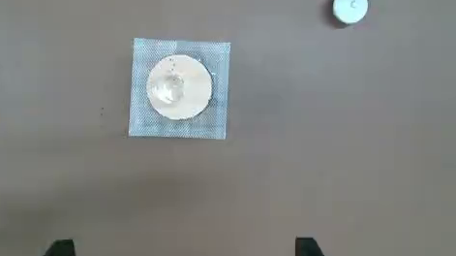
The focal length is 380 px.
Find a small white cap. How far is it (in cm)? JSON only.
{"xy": [350, 5], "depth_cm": 56.2}
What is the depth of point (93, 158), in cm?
61.7
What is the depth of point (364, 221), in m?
0.61
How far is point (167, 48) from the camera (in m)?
0.48
